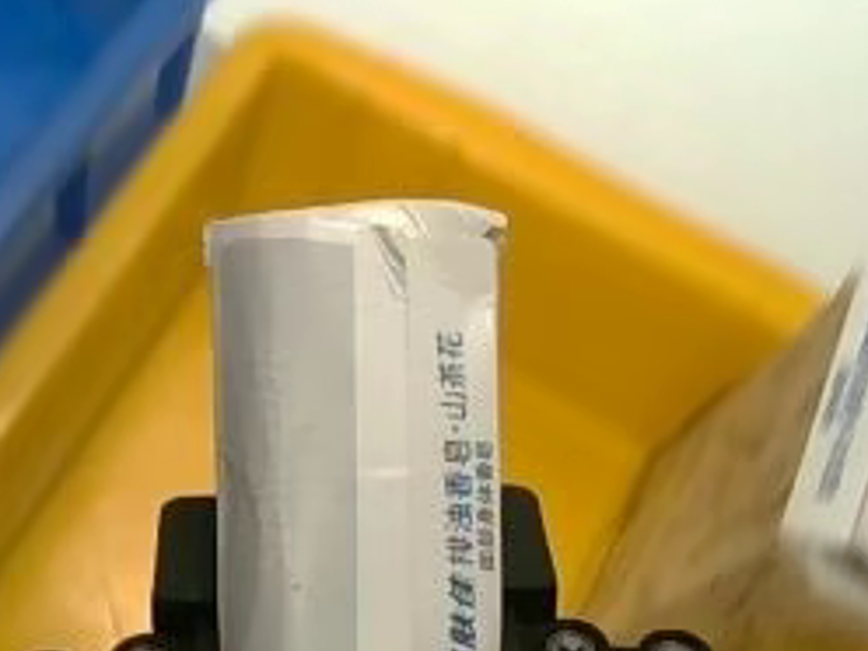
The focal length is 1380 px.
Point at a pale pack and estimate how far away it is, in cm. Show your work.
Pixel: (355, 456)
Edge pixels: (220, 510), (500, 508)
Span in pixels = √((500 - 220)² + (510 - 508)²) = 280 px
Real span ≈ 3.2 cm
Depth = focal length × real span / span in pixels = 1380 × 3.2 / 280 = 15.8 cm
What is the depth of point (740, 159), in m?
0.389
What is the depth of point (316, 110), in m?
0.296
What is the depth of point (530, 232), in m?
0.295
